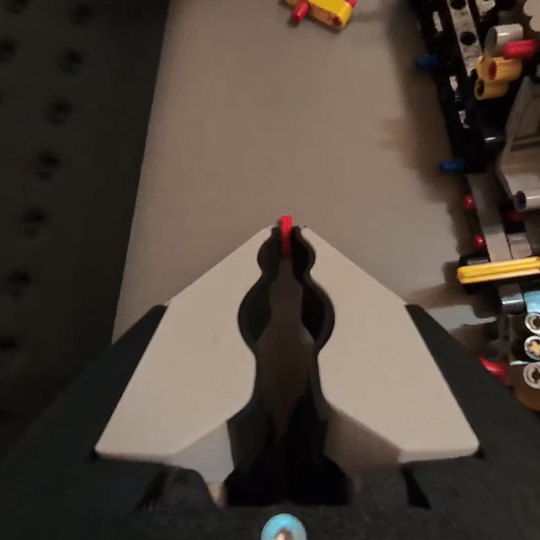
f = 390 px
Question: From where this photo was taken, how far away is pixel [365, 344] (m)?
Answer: 0.08

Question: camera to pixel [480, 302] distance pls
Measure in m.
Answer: 0.14

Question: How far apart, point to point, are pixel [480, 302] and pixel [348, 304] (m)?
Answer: 0.08

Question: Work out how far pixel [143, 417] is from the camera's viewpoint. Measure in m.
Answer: 0.07

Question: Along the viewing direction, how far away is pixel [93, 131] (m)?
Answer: 0.15

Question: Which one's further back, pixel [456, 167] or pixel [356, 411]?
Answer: pixel [456, 167]

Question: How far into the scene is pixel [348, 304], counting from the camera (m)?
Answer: 0.09

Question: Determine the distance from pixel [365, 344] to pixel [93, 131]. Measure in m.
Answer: 0.13

